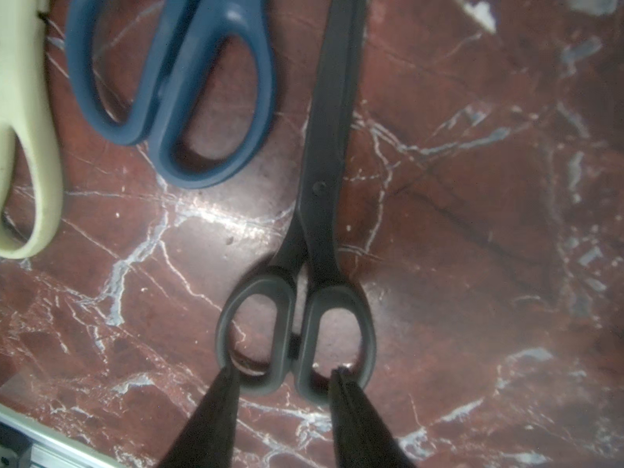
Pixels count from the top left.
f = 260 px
**Question:** Pick the nearer of the spot at (x=218, y=426) and the red-brown marble tabletop at (x=502, y=263).
**Answer:** The spot at (x=218, y=426)

**Question:** The spot at (x=468, y=454) and the spot at (x=494, y=127): which of them is farther from the lens?
**Answer:** The spot at (x=468, y=454)

**Question:** What is the depth value of the spot at (x=487, y=121) in m?
**Answer:** About 0.089 m

**Question:** Say whether the spot at (x=125, y=162) is located less than 0.051 m from the camera that shot this.
**Answer:** No

**Question:** What's the distance from my viewpoint to the spot at (x=209, y=42) in m?
**Answer:** About 0.075 m

**Question:** If I'm looking through this camera, how far away is the spot at (x=486, y=173) in m?
**Answer:** About 0.095 m

**Question:** Tell me the distance between the red-brown marble tabletop at (x=502, y=263) and the spot at (x=486, y=173). In m, please.
**Answer:** About 0.033 m

**Question:** Length of the straight line joining the spot at (x=494, y=127) and the spot at (x=209, y=42) in m?
**Answer:** About 0.092 m

